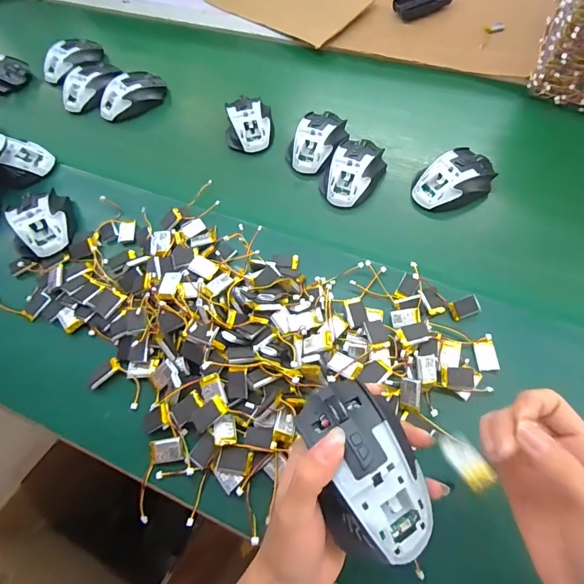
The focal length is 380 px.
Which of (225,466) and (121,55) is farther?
(121,55)

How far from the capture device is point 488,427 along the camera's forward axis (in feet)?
0.855

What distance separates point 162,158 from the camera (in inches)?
26.38

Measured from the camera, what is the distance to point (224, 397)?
39.8 cm

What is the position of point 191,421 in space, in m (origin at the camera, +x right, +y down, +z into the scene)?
(-0.095, 0.122, 0.396)

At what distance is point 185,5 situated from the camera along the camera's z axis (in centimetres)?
77.2

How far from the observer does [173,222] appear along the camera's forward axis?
506mm

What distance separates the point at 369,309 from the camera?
42.5cm

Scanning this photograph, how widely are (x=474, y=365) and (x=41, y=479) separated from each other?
2.519ft

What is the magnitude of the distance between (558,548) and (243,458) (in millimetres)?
250

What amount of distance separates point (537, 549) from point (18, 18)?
1360 mm

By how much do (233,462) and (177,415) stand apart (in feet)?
0.237

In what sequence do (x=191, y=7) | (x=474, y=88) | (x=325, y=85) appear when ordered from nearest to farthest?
(x=474, y=88)
(x=325, y=85)
(x=191, y=7)

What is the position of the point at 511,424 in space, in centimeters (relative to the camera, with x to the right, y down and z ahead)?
(14.0, 8.3, 24.2)

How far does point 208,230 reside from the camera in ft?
1.654

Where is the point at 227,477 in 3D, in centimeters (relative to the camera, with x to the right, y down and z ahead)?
(-5.7, 16.7, 37.9)

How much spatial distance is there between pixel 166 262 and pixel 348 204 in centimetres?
24.3

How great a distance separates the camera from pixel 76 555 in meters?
0.895

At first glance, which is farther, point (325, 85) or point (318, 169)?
point (325, 85)

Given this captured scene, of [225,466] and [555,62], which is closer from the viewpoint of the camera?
[225,466]

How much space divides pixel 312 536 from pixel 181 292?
0.266 metres

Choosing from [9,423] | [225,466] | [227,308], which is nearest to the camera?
[225,466]

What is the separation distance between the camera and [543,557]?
25.5 centimetres
